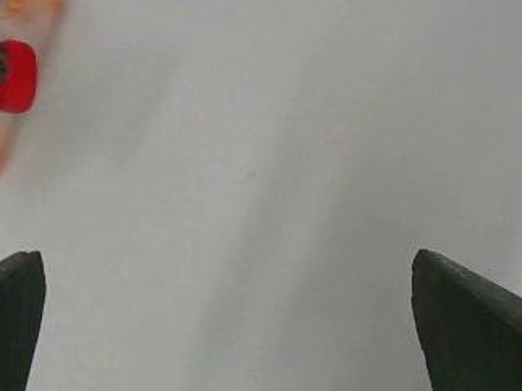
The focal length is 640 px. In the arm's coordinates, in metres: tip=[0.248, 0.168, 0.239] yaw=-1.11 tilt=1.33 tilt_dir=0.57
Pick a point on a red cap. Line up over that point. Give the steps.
Red cap: pixel (17, 94)
Spot straight below the gripper: (394, 381)
Gap right in the picture ≈ -0.126 m
Gap up in the picture ≈ 0.109 m
Picture right, in the arm's axes = (cos(yaw), sin(yaw)) = (cos(-1.11), sin(-1.11)) = (0.445, -0.896)
Picture up, in the arm's axes = (-sin(yaw), cos(yaw)) = (0.896, 0.445)
Move = gap right · picture right + gap up · picture up = -0.126 · (0.445, -0.896) + 0.109 · (0.896, 0.445) = (0.042, 0.161) m
Goal = tip + move = (0.248, 0.168) + (0.042, 0.161) = (0.290, 0.329) m
Distance to move = √(0.042² + 0.161²) = 0.166 m
Lined up before the move (within 0.02 m)? 0.166 ≥ 0.02, so no
